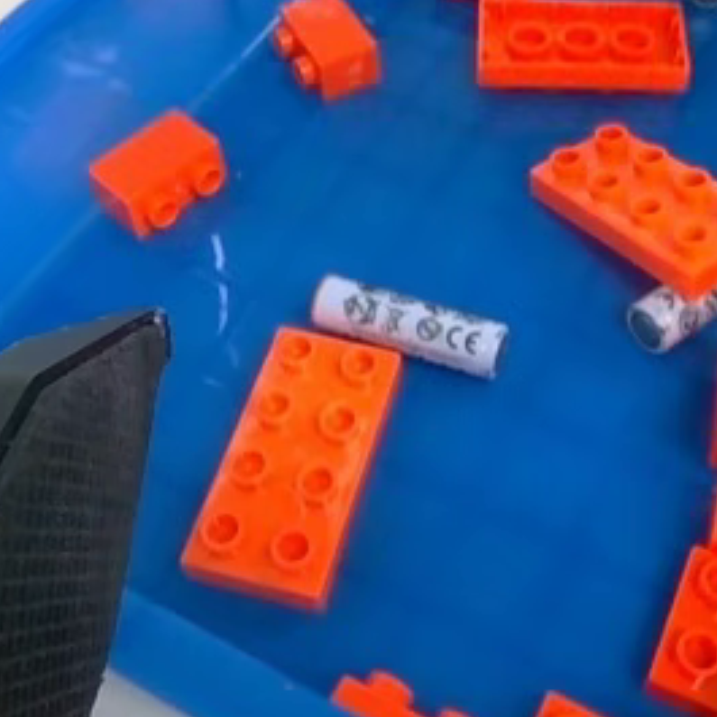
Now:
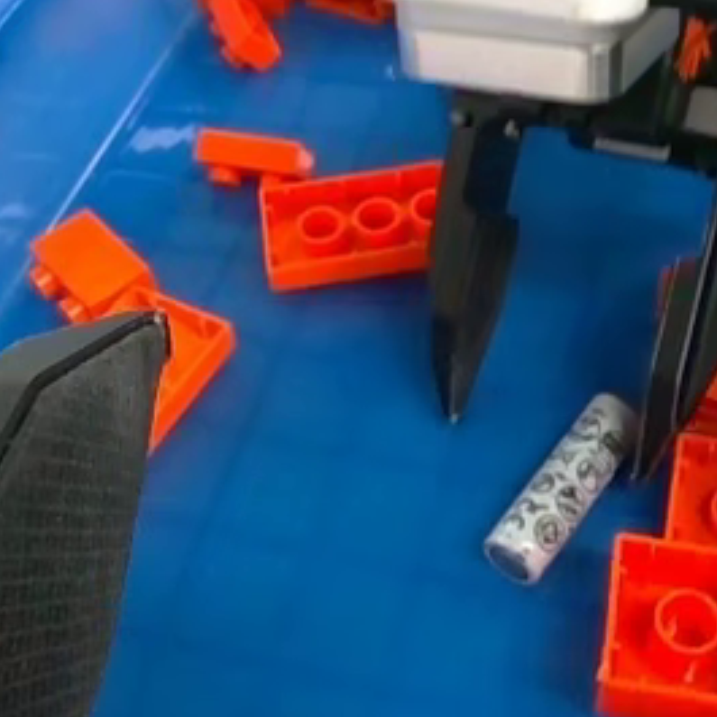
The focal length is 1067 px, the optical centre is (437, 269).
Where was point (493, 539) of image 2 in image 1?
[639, 306]
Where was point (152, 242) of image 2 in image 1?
[383, 23]
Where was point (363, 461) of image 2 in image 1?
[536, 232]
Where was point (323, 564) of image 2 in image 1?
[487, 303]
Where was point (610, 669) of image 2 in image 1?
out of view
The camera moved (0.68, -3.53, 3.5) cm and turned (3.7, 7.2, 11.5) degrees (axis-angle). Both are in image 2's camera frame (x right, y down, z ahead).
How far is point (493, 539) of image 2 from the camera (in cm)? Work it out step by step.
Match in image 1: (639, 306)
Lens distortion: small
Without the rotation = (639, 306) rotated by (-3.7, -7.2, -11.5) degrees = (514, 346)
Disparity in y = 346 - 539 = -193 px
Pixels from centre = 346 - 269 = 77 px
Depth = (focal length * move down - pixels from centre * move ahead) / disparity = (1067 * (-3.53) - 77 * 3.5) / (-193) = (-3766.51 - 269.5) / (-193) = -4036.01 / (-193) = 20.9 cm
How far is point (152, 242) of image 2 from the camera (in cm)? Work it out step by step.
Match in image 1: (383, 23)
Lens distortion: small
Without the rotation = (383, 23) rotated by (-3.7, -7.2, -11.5) degrees = (208, 120)
Disparity in y = 120 - 242 = -122 px
Pixels from centre = 120 - 269 = -149 px
Depth = (focal length * move down - pixels from centre * move ahead) / disparity = (1067 * (-3.53) - (-149) * 3.5) / (-122) = (-3766.51 - (-521.5)) / (-122) = -3245.01 / (-122) = 26.6 cm
